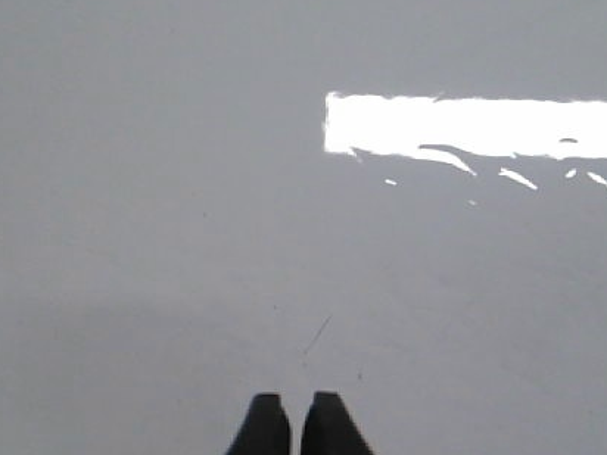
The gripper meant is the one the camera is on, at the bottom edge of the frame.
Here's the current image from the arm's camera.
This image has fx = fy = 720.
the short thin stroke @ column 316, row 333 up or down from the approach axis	down
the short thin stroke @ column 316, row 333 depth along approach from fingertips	126 mm
